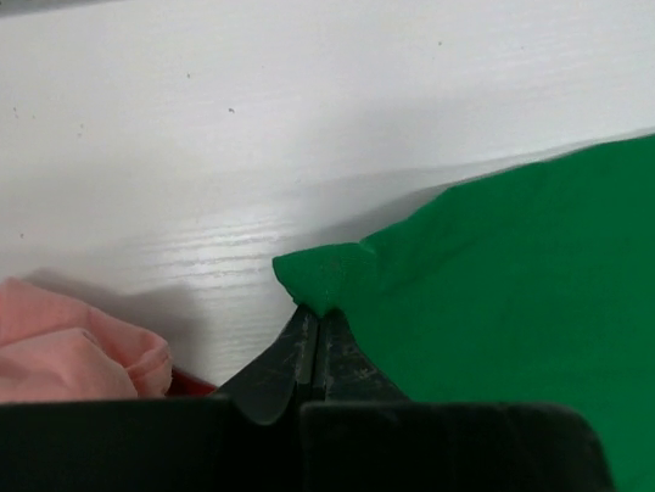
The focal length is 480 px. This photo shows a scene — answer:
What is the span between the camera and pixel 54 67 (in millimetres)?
200

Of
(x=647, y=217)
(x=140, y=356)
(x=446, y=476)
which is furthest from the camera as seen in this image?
(x=647, y=217)

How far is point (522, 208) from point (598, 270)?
4.2 centimetres

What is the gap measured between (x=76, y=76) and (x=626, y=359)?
0.856 ft

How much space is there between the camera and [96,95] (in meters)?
0.200

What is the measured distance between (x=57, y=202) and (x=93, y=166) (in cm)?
2.2

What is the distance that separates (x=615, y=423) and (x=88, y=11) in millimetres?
283

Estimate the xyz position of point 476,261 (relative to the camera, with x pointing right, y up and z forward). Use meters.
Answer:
(0.062, -0.006, 0.195)

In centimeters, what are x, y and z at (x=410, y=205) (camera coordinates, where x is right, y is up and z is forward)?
(3.5, 1.7, 20.1)

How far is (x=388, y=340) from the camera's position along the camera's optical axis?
0.193 m

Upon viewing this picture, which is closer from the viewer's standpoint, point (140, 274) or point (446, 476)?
point (446, 476)

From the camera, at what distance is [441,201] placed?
0.195 meters

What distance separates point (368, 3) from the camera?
19.7cm

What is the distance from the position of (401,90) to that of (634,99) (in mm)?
99

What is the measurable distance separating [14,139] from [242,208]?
0.324 feet

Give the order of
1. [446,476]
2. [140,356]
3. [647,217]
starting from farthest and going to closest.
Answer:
[647,217]
[140,356]
[446,476]

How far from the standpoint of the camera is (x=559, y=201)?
194mm

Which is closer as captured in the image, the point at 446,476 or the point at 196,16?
the point at 446,476

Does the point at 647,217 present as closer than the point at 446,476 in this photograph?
No

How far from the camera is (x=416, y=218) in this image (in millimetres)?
194

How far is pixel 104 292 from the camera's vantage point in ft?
0.673

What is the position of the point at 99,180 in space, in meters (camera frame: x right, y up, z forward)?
(-0.095, 0.027, 0.202)

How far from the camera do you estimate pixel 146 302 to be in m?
0.205
